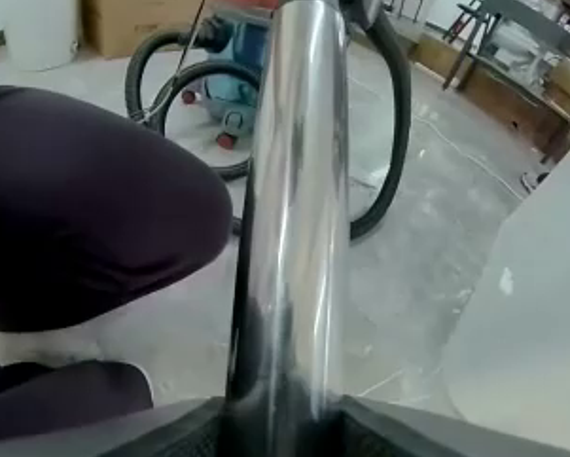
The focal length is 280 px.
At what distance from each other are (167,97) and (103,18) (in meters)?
0.80

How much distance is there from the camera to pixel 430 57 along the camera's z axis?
2.33 meters

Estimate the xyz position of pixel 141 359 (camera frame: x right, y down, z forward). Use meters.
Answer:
(-0.215, 0.191, 0.373)

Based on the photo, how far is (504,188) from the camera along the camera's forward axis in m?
1.10

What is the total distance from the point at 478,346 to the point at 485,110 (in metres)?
2.47

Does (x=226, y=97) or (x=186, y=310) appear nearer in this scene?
(x=186, y=310)

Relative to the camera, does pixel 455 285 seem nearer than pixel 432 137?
Yes

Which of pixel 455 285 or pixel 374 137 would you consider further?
pixel 374 137

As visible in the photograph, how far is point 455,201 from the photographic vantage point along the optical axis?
0.89 meters

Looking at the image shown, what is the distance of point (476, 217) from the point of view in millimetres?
864

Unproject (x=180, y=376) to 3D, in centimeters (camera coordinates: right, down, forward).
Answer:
(-15.3, 21.3, 37.2)

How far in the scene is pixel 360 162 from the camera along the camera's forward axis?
0.88 m

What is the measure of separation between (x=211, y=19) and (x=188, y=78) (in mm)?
170

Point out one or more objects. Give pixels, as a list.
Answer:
- chrome tube (296, 186)

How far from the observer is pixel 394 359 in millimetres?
469

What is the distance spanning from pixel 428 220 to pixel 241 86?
63.2 centimetres

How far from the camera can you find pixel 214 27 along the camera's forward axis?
0.62m

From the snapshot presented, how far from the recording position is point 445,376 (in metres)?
0.46
